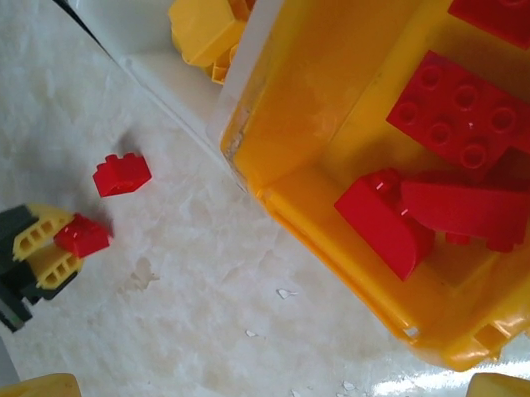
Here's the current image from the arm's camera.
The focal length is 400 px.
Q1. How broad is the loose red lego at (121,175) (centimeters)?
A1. 4.4

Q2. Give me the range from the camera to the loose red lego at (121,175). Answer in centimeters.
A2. 30.4

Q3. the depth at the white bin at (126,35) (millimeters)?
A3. 220

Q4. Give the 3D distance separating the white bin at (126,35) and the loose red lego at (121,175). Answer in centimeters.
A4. 11.1

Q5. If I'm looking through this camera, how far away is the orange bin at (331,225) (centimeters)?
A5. 19.0

